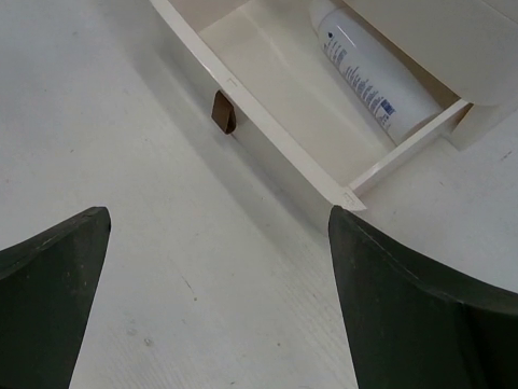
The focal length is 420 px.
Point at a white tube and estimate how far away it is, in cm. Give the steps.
Location: (376, 69)
Opposite edges: (346, 80), (386, 47)
Apparent size = √((386 − 346)² + (80 − 47)²) = 52 px
Real size ≈ 4.5 cm
Depth = focal length × real size ÷ apparent size = 420 × 4.5 ÷ 52 = 36.3 cm
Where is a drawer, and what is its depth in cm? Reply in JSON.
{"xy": [263, 53], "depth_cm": 42.0}
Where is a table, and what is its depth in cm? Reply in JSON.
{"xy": [54, 123], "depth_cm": 41.4}
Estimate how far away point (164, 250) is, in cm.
35.2
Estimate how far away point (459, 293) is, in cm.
7.6
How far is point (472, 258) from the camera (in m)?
0.323
